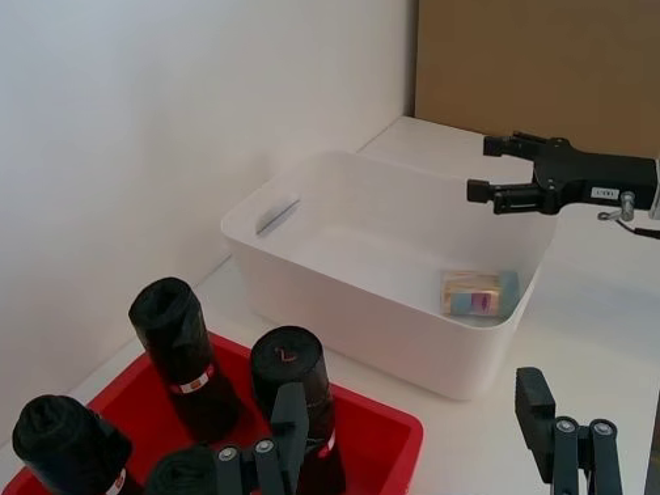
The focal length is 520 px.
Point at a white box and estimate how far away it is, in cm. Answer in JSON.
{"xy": [345, 242], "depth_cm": 66.3}
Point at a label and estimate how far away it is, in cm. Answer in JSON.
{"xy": [599, 191], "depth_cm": 41.6}
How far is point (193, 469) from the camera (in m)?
0.257
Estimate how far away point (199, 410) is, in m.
0.403
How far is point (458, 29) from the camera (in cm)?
84.8
